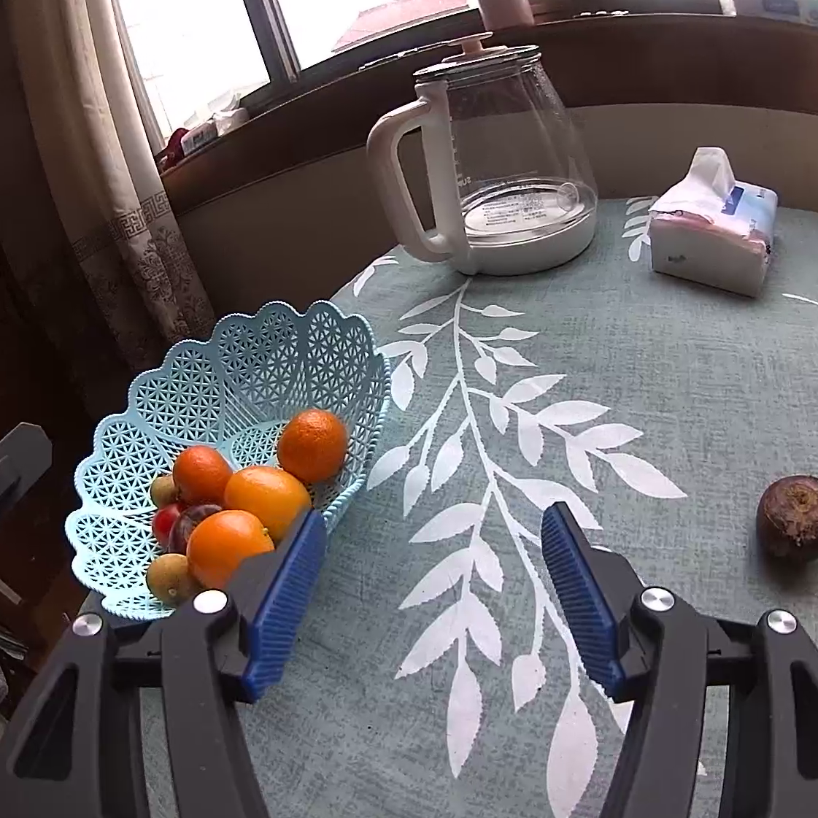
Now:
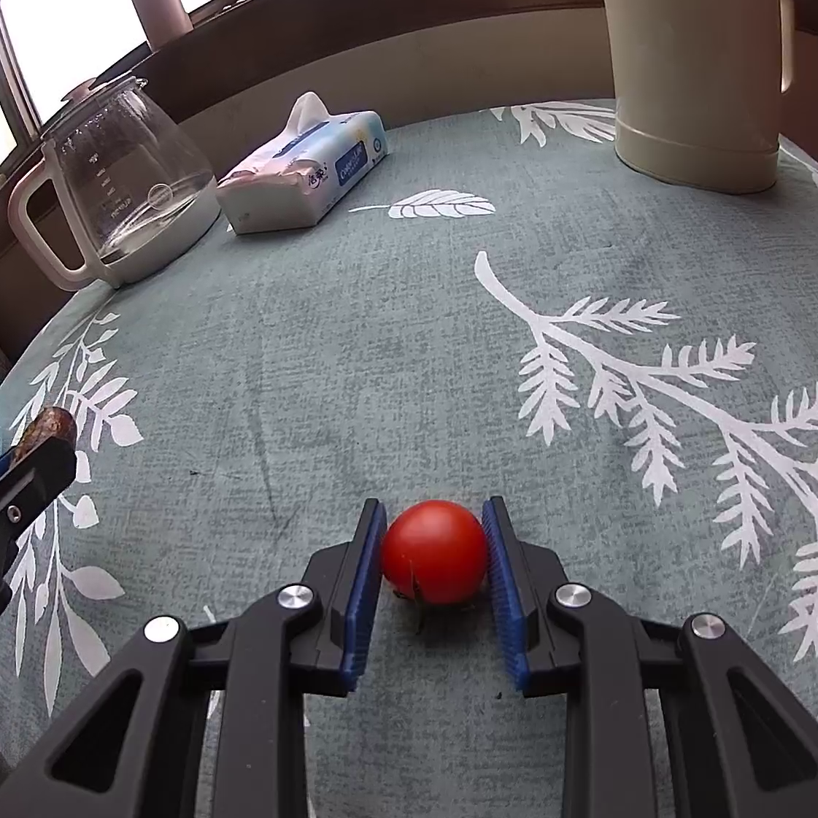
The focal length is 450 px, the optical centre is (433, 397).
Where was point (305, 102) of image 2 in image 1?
[717, 158]
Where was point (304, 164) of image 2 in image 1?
[760, 235]
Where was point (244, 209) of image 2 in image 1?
[682, 251]
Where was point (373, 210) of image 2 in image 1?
[812, 305]
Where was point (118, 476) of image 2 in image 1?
[663, 535]
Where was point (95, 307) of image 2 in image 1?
[447, 289]
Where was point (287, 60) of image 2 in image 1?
[646, 93]
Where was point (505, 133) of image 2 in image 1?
out of view
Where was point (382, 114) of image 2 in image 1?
hidden
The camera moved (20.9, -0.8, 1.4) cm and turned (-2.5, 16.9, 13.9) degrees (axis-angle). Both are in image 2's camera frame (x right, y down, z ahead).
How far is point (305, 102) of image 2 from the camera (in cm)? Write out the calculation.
Match in image 1: (717, 158)
Lens distortion: too large to triangulate
Depth: about 31.4 cm
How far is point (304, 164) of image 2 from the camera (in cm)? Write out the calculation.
Match in image 1: (760, 235)
Lens distortion: too large to triangulate
Depth: about 27.5 cm
